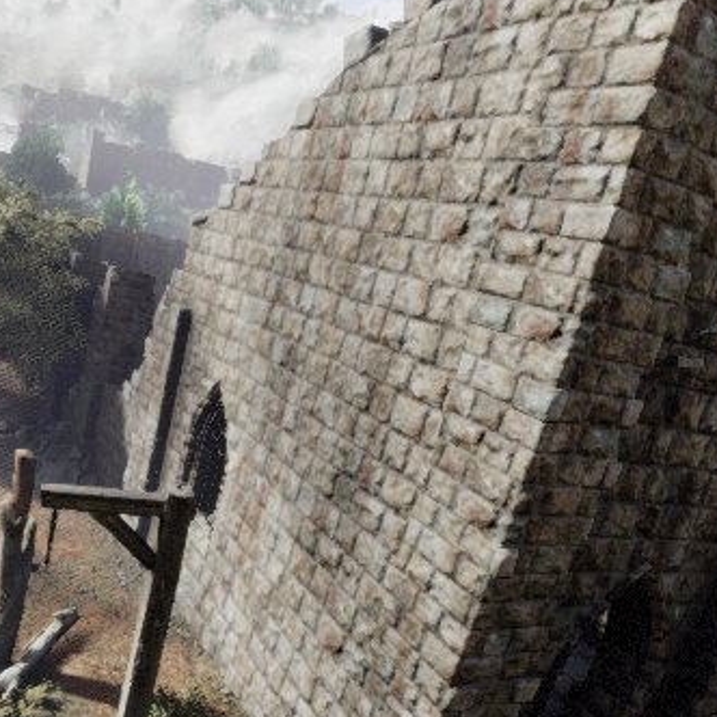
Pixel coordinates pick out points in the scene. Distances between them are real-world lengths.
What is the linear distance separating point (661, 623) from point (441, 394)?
459cm

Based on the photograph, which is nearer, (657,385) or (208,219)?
(657,385)

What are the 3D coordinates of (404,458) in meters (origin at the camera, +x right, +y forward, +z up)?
(0.52, 8.89, -1.29)

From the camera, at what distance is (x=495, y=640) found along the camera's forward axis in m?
7.57

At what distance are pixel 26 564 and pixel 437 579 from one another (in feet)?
21.5

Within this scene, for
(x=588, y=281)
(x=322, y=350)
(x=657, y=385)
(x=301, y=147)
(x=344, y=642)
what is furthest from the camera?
(x=301, y=147)

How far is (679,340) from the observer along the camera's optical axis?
8465 millimetres

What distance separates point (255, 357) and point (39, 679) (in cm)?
655

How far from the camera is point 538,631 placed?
7959mm

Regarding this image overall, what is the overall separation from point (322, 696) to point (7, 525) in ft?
17.2

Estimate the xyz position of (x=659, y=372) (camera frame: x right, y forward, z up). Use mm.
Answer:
(3224, 8450, -206)

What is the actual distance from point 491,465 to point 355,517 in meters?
2.71

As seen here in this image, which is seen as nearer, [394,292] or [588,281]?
[588,281]

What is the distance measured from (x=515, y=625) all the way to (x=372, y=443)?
287cm

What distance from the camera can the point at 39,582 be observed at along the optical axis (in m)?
12.8

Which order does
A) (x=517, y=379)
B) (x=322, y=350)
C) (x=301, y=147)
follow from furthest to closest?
(x=301, y=147)
(x=322, y=350)
(x=517, y=379)

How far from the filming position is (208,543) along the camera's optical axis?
12.9 meters

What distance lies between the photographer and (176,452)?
1463cm

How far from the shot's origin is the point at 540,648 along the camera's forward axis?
8.08m

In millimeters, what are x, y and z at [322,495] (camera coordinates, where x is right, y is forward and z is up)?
(-569, 10159, -2047)

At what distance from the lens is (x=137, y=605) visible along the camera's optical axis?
13.2m

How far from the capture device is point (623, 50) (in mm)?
6871
